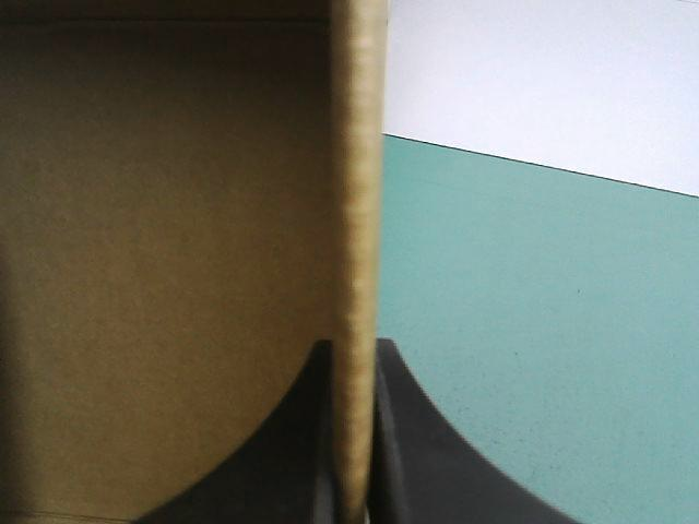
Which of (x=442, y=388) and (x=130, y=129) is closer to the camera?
(x=130, y=129)

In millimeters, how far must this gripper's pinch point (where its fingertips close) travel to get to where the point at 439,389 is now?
353

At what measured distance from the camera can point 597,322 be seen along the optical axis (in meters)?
0.487

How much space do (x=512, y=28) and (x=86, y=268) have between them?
500mm

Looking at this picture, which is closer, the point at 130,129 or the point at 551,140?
the point at 130,129

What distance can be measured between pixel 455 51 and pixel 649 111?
0.205 meters

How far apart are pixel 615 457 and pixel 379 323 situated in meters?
0.212

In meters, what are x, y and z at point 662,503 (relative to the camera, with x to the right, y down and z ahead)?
(0.233, 0.199, 0.404)

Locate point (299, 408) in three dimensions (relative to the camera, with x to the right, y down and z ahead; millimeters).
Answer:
(-8, 28, 88)

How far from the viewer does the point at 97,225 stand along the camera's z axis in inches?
6.89

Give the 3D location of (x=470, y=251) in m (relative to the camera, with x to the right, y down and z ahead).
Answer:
(0.120, 0.015, 0.531)

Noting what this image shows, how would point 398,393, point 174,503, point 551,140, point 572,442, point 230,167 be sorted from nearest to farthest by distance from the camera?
point 174,503 → point 398,393 → point 230,167 → point 572,442 → point 551,140

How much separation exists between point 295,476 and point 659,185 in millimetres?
616

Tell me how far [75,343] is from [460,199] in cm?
44.5

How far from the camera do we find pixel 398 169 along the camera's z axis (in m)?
0.593

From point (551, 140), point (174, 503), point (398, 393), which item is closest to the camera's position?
point (174, 503)

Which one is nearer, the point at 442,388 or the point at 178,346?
the point at 178,346

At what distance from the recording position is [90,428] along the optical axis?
189 millimetres

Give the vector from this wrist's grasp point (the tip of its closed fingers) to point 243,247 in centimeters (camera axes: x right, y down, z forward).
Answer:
(-3.5, -2.9, 5.0)

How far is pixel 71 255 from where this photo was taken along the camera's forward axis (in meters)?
0.178

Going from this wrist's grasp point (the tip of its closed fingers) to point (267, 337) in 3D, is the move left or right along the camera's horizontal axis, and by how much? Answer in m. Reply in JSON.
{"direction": "left", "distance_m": 0.028}

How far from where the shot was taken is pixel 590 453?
42.5 cm

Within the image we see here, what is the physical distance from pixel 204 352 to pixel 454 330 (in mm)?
340

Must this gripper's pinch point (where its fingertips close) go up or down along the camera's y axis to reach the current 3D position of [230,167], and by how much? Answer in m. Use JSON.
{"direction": "up", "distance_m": 0.054}

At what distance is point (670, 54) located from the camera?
52.8 centimetres

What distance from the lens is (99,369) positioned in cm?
18.4

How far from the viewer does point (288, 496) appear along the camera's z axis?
64mm
